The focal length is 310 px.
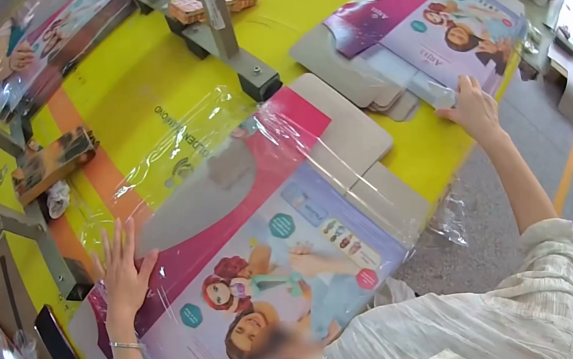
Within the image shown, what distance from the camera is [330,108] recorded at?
0.485 meters

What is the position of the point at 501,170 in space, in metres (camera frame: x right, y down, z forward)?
(0.308, -0.014, 0.366)

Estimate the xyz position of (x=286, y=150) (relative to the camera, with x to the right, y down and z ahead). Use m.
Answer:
(0.000, -0.043, 0.457)

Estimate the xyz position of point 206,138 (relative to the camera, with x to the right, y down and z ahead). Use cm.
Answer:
(-14.7, -7.4, 54.7)

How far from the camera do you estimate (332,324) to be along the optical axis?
372 mm

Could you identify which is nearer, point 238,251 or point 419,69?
point 238,251

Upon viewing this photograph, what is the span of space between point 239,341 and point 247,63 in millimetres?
453

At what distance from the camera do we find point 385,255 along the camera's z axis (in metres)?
0.397

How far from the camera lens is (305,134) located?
46.5cm

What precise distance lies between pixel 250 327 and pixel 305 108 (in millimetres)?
336

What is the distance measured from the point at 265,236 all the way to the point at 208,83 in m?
0.352

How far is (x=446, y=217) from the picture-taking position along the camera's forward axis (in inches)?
46.30

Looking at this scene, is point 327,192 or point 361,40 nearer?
point 327,192

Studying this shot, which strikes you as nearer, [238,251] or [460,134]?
[238,251]

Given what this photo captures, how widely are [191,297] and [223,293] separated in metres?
0.051

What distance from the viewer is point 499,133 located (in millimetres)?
372

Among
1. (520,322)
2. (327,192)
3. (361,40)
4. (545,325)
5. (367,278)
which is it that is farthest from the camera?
(361,40)

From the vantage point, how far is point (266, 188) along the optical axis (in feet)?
1.459

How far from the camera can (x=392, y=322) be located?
0.295 m

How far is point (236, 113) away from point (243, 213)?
0.213 m

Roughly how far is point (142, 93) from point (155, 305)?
0.441 m

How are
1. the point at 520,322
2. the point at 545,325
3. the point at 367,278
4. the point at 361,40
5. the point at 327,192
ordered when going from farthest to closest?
1. the point at 361,40
2. the point at 327,192
3. the point at 367,278
4. the point at 520,322
5. the point at 545,325

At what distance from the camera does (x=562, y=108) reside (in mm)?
1216
